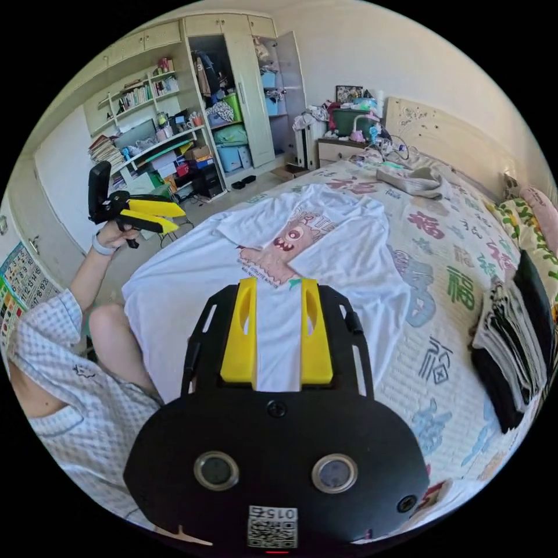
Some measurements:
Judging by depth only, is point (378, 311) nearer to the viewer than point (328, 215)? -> yep
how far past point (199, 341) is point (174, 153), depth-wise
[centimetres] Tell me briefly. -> 123 centimeters, approximately.
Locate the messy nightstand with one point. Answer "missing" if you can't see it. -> (334, 142)
